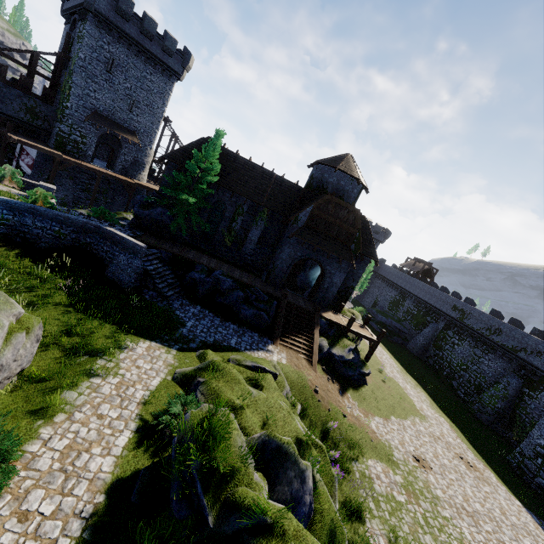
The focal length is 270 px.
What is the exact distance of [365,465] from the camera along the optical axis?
1455 centimetres

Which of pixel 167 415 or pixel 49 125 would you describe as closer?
pixel 167 415

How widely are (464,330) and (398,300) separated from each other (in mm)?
16409

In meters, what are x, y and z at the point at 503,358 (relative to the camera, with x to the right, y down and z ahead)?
(26.21, 9.76, 30.78)

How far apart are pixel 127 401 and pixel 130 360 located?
2.26m

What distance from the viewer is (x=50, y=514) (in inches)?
218

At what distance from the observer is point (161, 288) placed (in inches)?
678

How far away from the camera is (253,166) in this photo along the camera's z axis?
2566cm

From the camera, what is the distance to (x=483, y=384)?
104ft

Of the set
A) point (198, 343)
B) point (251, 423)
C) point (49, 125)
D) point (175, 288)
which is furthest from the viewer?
point (49, 125)

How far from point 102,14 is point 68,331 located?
110 ft

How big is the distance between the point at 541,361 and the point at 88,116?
176 feet

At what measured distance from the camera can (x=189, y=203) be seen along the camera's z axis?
21656 mm

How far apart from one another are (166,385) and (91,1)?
121ft

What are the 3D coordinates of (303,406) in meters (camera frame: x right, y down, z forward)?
(1.80, 7.60, 15.34)

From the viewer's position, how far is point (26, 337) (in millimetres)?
8188

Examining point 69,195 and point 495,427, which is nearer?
point 495,427

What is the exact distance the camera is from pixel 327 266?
23.9 metres

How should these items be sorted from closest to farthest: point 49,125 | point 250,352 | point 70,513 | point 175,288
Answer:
point 70,513
point 250,352
point 175,288
point 49,125

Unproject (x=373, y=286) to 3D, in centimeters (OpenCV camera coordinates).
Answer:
(2363, 346, 6328)

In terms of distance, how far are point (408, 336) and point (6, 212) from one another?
50807mm

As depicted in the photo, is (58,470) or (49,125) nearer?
(58,470)

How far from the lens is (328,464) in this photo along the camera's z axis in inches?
443
